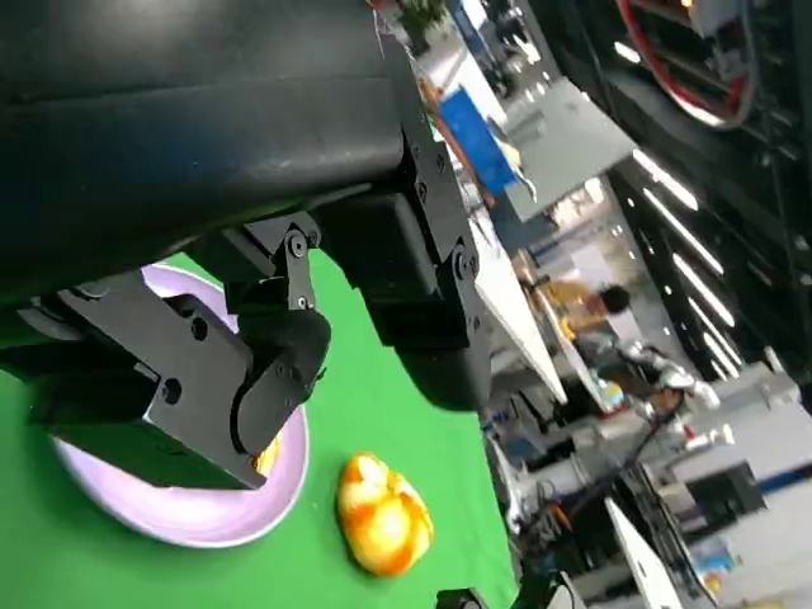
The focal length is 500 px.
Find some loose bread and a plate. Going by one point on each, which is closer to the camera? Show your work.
Loose bread: pixel (383, 514), depth ≈ 40.8 cm
Plate: pixel (192, 520), depth ≈ 29.3 cm
Comparison: 29.3 < 40.8
Answer: plate
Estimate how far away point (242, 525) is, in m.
0.312
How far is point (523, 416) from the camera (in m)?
3.329
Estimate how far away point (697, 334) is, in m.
5.033
